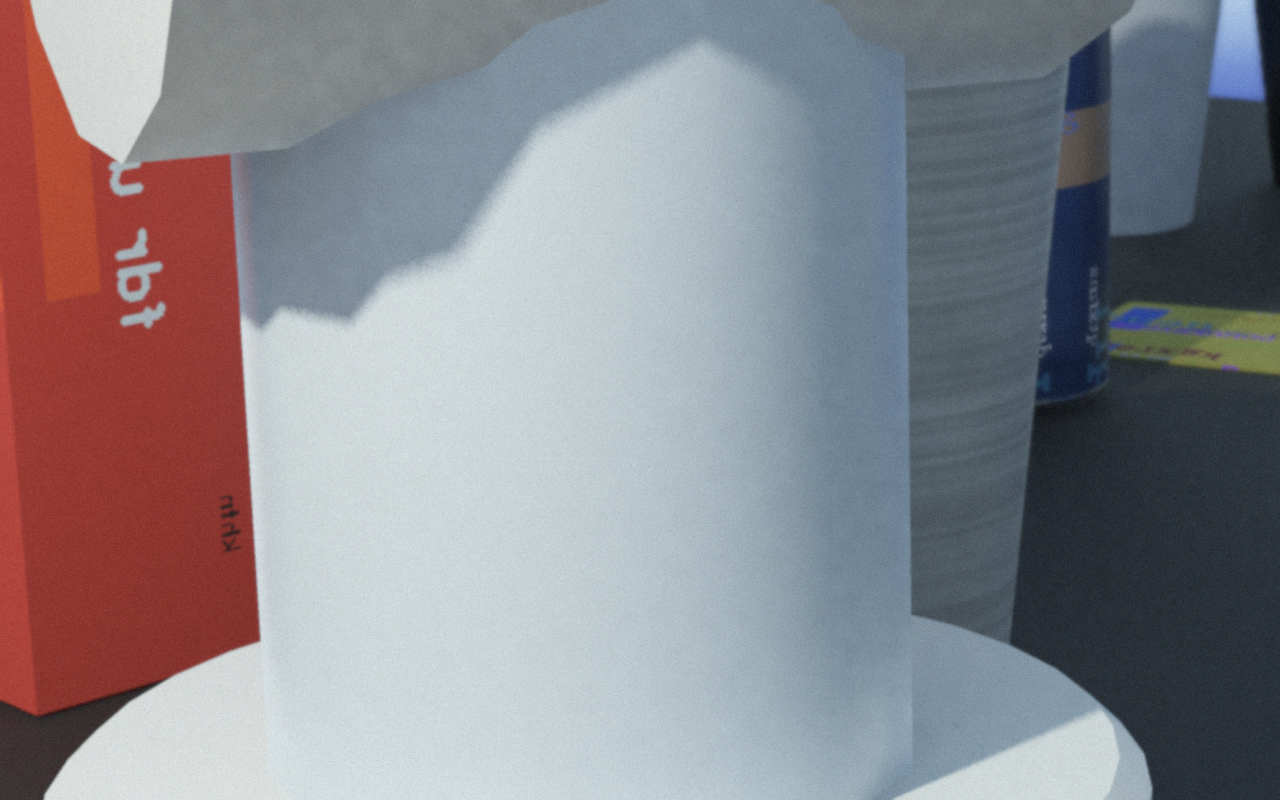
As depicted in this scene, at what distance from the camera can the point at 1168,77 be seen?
0.873m

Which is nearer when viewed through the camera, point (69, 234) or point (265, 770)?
point (265, 770)

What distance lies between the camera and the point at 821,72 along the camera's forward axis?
364mm

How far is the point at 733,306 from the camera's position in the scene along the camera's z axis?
363 mm

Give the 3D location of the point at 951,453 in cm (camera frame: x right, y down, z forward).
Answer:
(5.0, 0.9, 51.8)

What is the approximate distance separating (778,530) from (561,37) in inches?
2.49

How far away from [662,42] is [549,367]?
3.8cm

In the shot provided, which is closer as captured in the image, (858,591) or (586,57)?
(586,57)

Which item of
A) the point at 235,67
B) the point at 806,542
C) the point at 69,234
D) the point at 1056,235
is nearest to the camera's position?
the point at 235,67

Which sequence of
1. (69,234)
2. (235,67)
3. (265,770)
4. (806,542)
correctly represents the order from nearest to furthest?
(235,67) < (806,542) < (265,770) < (69,234)

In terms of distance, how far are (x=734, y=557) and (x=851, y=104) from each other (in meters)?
0.053

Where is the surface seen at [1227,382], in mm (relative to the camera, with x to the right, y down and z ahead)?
(131, -4, 726)

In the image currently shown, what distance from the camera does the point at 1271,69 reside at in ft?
3.056

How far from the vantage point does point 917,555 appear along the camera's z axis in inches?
20.54

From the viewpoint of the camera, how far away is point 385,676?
0.376 meters

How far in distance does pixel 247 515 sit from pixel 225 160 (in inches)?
2.42

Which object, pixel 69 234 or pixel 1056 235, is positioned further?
pixel 1056 235

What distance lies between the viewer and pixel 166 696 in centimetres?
43.7

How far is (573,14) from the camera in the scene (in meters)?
0.350

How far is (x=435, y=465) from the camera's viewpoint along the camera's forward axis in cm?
36.6

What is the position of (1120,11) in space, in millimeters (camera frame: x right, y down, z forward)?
(56, -45, 380)

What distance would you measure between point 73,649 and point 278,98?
0.681 feet

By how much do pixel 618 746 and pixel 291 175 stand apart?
75mm
